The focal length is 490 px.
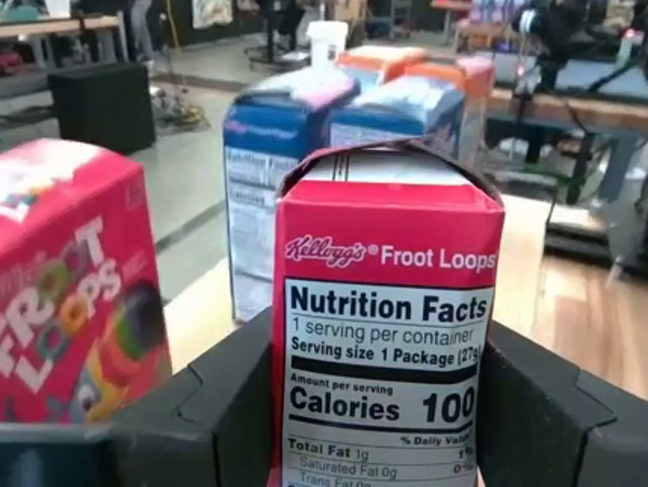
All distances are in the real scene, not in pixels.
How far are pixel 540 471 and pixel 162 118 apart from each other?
446.7 cm

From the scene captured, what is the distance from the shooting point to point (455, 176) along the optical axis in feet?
0.29

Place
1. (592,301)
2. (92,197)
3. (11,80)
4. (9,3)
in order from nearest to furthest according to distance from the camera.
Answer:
(92,197)
(592,301)
(11,80)
(9,3)

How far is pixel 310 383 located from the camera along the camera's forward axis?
0.08 metres

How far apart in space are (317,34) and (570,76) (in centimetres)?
419.1

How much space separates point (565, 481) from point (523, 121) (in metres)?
1.66

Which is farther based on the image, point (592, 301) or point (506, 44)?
point (506, 44)

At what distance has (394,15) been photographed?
18.959 feet

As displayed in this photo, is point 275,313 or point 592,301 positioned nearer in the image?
point 275,313

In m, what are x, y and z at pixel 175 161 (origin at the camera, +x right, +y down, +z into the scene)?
(-1.038, -0.577, 3.444)

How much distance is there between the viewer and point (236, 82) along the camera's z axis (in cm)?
518.2

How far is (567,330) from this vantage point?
0.51 metres

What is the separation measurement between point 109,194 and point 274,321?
77 millimetres

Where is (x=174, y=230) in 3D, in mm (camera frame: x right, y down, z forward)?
(-778, -66, 2558)

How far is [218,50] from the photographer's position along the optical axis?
19.685 ft

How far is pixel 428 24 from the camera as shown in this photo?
18.622 ft

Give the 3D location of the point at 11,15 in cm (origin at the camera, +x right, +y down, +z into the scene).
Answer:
(-191.3, -139.0, 298.8)

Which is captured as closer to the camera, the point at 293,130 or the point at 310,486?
the point at 310,486

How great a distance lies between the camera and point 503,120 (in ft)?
5.17

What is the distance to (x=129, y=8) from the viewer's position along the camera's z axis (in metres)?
3.78

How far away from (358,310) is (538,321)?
50.2cm

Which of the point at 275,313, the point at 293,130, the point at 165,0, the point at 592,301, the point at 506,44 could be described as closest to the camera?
the point at 275,313

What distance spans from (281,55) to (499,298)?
20.317 ft
